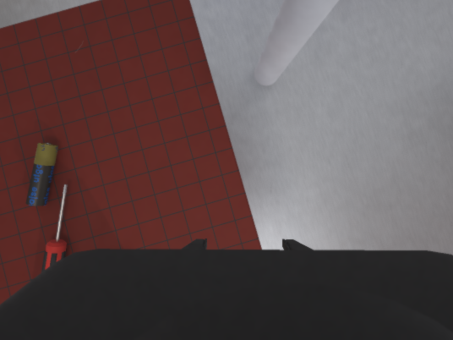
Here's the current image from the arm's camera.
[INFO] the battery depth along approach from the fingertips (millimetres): 180
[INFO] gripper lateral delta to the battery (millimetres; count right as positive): -216
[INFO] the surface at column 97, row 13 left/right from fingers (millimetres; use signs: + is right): -166
